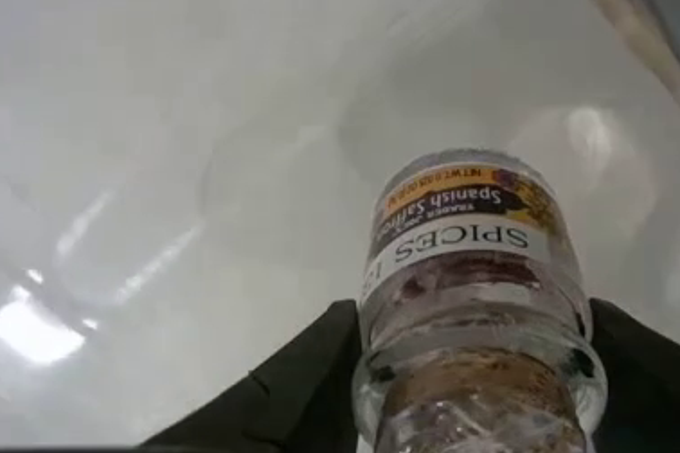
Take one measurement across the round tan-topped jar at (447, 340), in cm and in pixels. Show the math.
Physical size ≈ 3.6 cm
Edges: (359, 362), (588, 306)
Size in the image = √((588 - 359)² + (362 - 306)²) = 236 px
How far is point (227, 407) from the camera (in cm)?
6.6
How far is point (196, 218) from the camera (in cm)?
24.1
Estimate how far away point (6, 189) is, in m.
0.25
